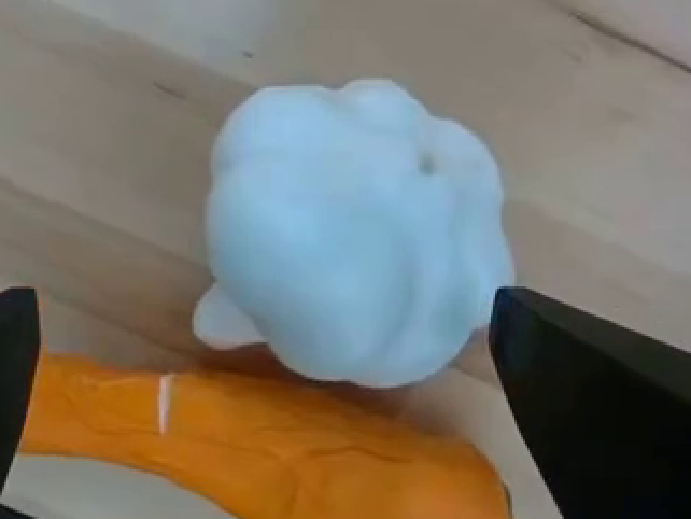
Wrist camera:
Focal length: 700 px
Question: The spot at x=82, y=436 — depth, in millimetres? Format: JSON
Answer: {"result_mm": 151}

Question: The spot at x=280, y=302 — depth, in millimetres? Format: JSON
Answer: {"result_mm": 114}

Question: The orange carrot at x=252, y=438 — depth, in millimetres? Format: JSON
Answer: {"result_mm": 153}

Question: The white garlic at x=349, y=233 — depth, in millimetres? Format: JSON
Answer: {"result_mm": 113}

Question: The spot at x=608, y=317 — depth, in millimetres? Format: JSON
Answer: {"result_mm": 178}

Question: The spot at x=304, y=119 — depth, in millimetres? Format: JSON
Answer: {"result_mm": 120}

